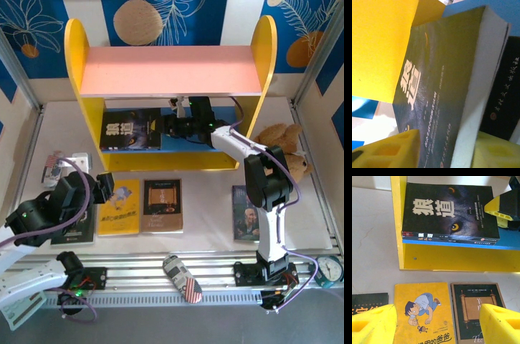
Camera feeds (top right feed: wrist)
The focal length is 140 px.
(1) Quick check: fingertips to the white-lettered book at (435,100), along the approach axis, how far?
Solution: Around 0.014 meters to go.
